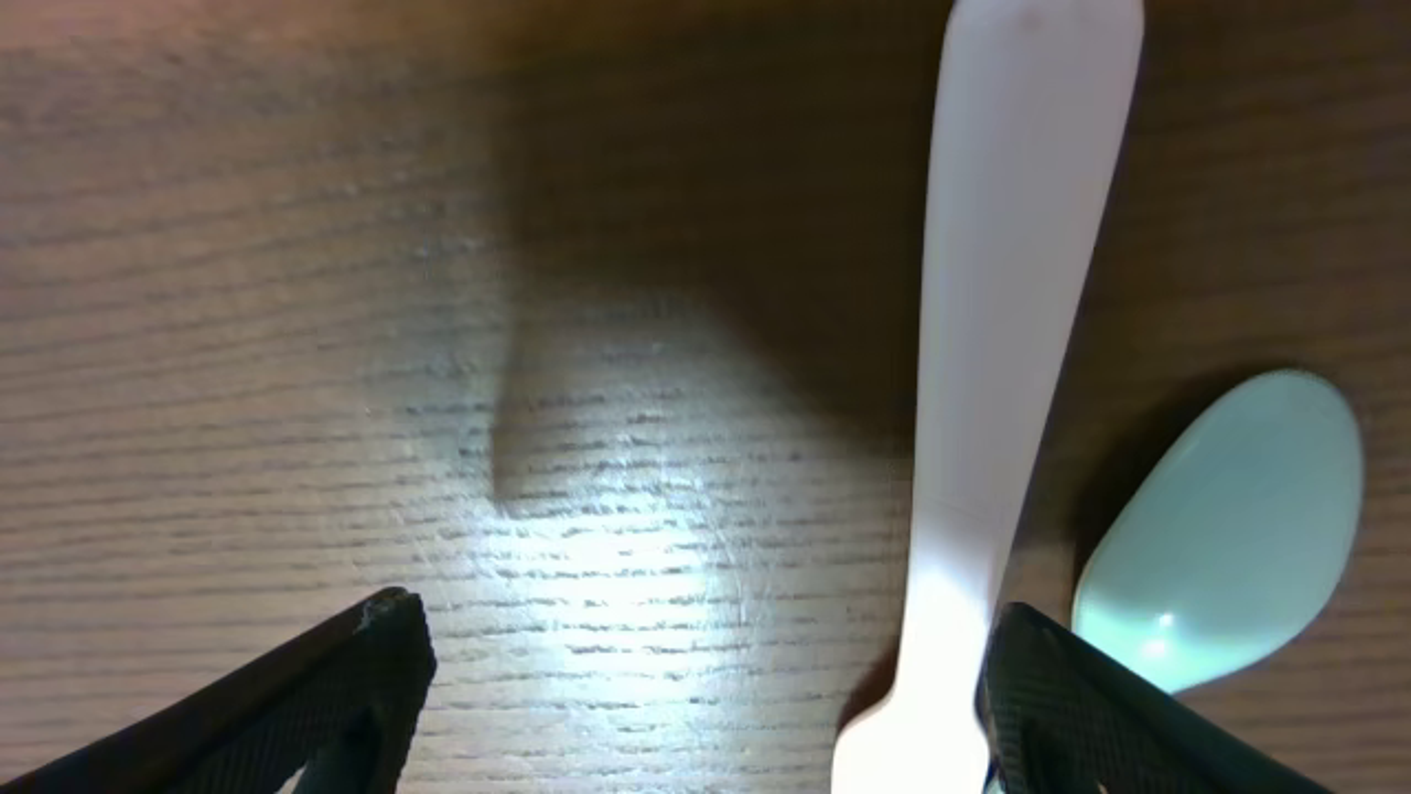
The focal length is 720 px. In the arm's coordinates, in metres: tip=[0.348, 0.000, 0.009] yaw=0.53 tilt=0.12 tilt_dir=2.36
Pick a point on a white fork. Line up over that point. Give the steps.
White fork: at (1004, 331)
Where the gripper would land: (703, 568)
Offset right in the picture ≈ 0.041 m
Offset up in the picture ≈ 0.041 m
Picture right, in the arm's axes = (cos(yaw), sin(yaw)) = (cos(0.53), sin(0.53)) = (0.863, 0.506)
Picture up, in the arm's axes = (-sin(yaw), cos(yaw)) = (-0.506, 0.863)
Move = offset right × picture right + offset up × picture up = 0.041 × (0.863, 0.506) + 0.041 × (-0.506, 0.863) = (0.015, 0.056) m
Target = tip + move = (0.348, 0.000) + (0.015, 0.056) = (0.363, 0.056) m
Length of the move = √(0.015² + 0.056²) = 0.058 m
Lined up before the move (within 0.02 m)? 0.058 ≥ 0.02, so no
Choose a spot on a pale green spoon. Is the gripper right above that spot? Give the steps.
Pale green spoon: at (1213, 530)
Where the gripper would land: (703, 568)
Offset right in the picture ≈ 0.073 m
Offset up in the picture ≈ 0.013 m
Picture right, in the arm's axes = (cos(yaw), sin(yaw)) = (cos(0.53), sin(0.53)) = (0.863, 0.506)
Picture up, in the arm's axes = (-sin(yaw), cos(yaw)) = (-0.506, 0.863)
Move = offset right × picture right + offset up × picture up = 0.073 × (0.863, 0.506) + 0.013 × (-0.506, 0.863) = (0.056, 0.048) m
Target = tip + move = (0.348, 0.000) + (0.056, 0.048) = (0.404, 0.048) m
Length of the move = √(0.056² + 0.048²) = 0.074 m
Lined up (within 0.02 m)? 0.074 ≥ 0.02, so no
